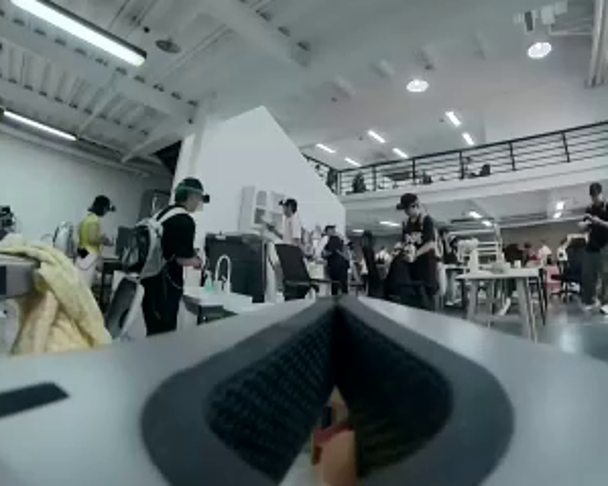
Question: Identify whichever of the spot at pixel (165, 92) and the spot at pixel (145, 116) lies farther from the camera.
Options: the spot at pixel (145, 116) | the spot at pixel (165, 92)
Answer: the spot at pixel (145, 116)

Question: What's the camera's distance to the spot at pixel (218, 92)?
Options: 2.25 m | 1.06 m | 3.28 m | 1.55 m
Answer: 3.28 m

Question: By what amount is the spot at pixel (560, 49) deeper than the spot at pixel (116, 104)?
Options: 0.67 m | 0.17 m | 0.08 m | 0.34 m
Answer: 0.67 m

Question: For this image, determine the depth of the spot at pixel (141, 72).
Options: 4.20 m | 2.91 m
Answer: 2.91 m

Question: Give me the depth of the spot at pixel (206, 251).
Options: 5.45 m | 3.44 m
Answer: 3.44 m

